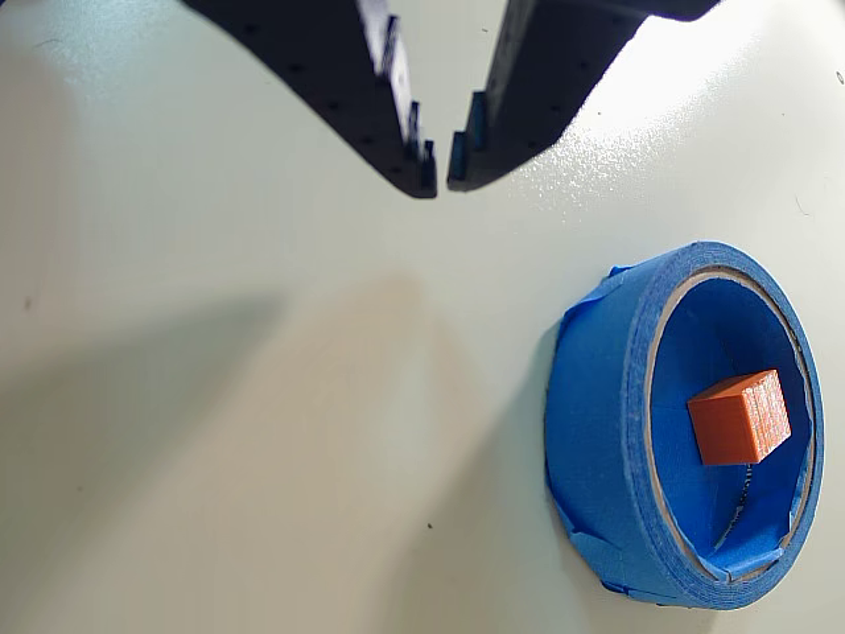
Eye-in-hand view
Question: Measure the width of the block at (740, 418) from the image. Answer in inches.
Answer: Around 0.6 inches

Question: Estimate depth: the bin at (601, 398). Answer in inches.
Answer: Around 6.3 inches

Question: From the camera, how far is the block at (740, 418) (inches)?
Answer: Around 7.0 inches

